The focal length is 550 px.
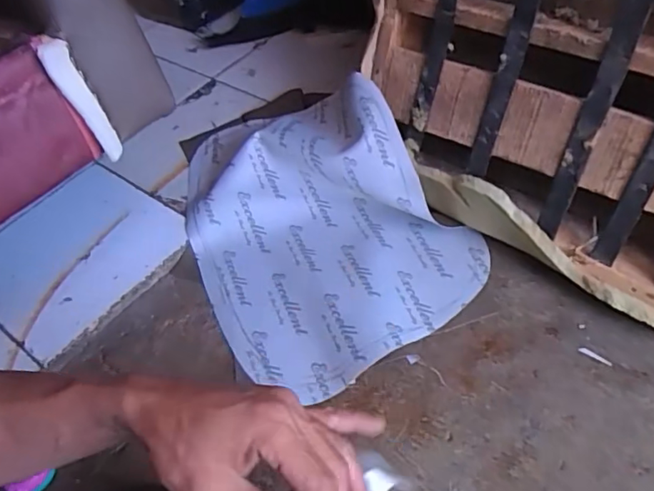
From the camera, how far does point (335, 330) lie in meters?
0.698

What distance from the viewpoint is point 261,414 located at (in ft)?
0.996

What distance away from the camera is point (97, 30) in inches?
22.16

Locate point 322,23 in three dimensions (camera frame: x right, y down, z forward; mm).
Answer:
(-10, -481, 1181)

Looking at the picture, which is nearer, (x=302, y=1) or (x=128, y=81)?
(x=128, y=81)

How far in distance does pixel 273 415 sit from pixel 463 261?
1.664 feet

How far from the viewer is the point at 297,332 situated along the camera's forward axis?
719mm

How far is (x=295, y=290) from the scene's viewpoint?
0.760 metres

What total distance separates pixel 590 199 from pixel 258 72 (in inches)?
26.21

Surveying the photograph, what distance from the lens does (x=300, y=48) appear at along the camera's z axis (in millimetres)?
1150

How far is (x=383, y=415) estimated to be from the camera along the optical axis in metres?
0.631

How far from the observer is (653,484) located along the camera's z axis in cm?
55.4

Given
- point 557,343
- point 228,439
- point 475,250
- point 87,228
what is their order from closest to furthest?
1. point 228,439
2. point 557,343
3. point 475,250
4. point 87,228

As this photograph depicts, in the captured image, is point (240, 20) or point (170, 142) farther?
point (240, 20)

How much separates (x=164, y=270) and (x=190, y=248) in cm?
5.0

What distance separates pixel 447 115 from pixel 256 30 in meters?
0.602

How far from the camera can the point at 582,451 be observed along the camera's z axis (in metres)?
0.585

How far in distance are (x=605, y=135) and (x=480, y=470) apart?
40.5cm

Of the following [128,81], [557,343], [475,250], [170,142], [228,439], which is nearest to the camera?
[228,439]

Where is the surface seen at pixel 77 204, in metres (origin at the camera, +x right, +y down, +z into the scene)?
(-0.421, -0.069, 0.920)

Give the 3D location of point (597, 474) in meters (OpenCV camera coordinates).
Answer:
(0.280, 0.238, 0.566)

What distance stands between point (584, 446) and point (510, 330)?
0.500ft

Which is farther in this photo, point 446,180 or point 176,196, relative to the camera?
point 176,196
